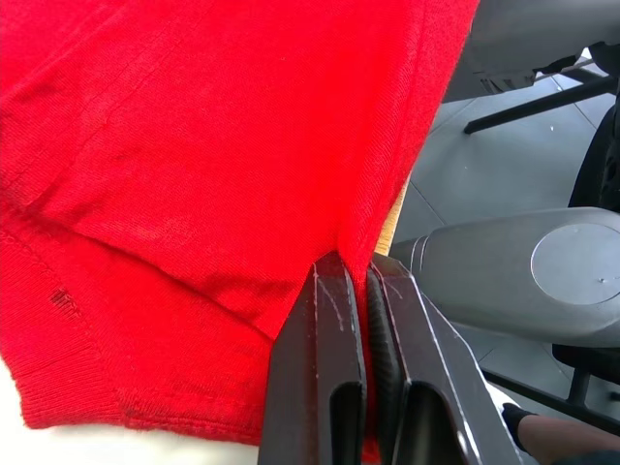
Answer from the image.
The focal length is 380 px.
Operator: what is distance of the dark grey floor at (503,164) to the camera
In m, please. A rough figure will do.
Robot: 0.90
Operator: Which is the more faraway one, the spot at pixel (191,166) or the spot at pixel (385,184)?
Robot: spot at pixel (191,166)
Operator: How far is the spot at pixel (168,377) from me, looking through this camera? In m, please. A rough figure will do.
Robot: 0.09
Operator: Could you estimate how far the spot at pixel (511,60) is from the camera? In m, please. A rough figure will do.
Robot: 0.31
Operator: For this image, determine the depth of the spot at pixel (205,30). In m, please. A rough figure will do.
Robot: 0.12
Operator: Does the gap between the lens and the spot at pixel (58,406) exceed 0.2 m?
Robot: Nope
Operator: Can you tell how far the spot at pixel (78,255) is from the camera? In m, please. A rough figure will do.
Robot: 0.10
